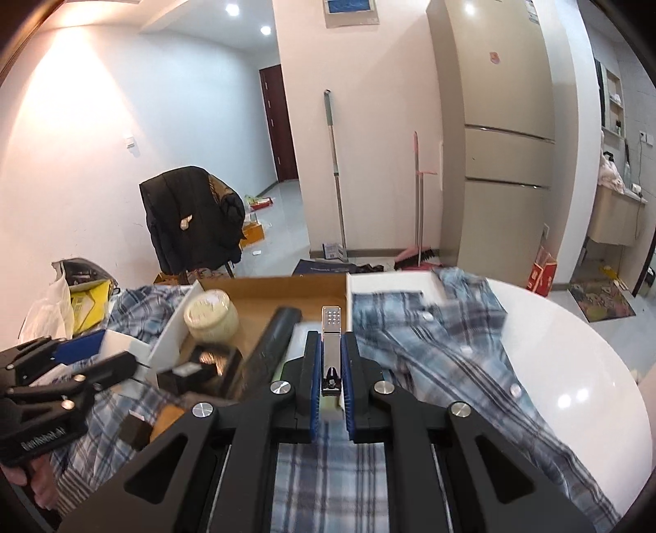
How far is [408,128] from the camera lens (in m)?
1.285

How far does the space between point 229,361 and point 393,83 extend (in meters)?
1.596

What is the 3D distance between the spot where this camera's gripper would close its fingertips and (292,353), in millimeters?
146

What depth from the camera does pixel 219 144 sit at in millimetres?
2544

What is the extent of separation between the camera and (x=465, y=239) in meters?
1.140

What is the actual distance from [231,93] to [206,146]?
1.067 meters

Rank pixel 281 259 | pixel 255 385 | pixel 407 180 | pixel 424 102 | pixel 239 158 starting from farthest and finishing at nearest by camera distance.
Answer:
1. pixel 239 158
2. pixel 281 259
3. pixel 407 180
4. pixel 424 102
5. pixel 255 385

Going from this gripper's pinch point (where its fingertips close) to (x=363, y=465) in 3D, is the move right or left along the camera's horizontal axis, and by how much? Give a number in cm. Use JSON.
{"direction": "right", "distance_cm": 3.1}

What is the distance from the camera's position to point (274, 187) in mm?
4050

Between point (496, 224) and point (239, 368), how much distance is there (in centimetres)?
128.3

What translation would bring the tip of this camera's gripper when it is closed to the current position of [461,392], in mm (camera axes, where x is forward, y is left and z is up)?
(57, -120, -71)

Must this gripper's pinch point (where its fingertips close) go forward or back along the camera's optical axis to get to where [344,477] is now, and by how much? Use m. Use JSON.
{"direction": "forward", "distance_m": 0.037}

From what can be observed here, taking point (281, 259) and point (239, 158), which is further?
point (239, 158)

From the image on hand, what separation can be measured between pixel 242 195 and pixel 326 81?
2285 millimetres

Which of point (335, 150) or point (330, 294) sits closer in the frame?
point (330, 294)

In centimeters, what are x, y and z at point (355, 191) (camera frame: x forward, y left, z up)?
(157.9, -18.7, 53.9)

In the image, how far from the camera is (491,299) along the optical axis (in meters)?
0.276

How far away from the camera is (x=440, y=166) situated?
4.496 ft

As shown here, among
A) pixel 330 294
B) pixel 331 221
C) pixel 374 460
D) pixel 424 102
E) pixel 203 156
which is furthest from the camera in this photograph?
pixel 203 156

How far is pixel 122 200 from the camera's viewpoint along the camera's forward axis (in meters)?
1.370

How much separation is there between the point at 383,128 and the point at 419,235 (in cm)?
69.2

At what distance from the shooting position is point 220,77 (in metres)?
2.283

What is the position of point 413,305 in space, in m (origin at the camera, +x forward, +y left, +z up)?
(0.323, -0.117, -0.042)

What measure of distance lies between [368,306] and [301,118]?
1.469m

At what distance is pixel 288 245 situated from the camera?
7.200ft

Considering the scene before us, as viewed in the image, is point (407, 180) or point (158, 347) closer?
point (158, 347)

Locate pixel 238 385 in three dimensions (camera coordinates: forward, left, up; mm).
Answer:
(246, 98, -123)
